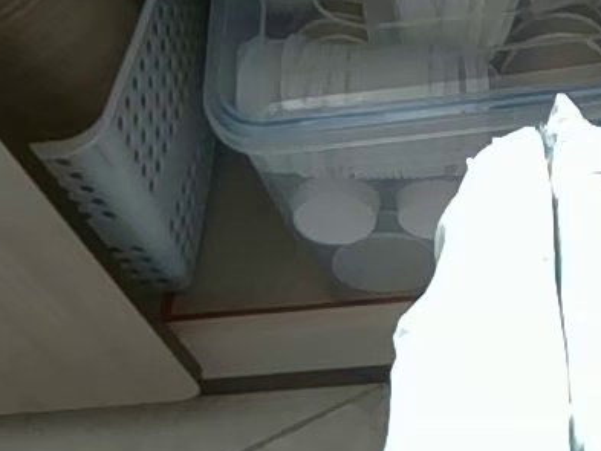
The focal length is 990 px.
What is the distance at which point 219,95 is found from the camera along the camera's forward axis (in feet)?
1.93

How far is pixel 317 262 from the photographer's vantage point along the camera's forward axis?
74.3cm

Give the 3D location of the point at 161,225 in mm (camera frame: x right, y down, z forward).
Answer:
(-96, -1, 739)

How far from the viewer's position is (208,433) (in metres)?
0.82

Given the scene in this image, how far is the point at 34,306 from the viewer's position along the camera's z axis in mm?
663

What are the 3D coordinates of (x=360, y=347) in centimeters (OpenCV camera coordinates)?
(4.8, 9.2, 74.7)

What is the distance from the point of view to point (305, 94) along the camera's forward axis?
1.915 feet

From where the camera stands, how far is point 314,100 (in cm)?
57.7

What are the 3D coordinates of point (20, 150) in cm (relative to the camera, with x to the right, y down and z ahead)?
(-13.9, -3.9, 53.4)

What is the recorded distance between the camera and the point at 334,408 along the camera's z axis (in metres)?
0.80

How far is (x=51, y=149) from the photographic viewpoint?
62.5 centimetres

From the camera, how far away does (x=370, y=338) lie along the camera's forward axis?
0.74 metres
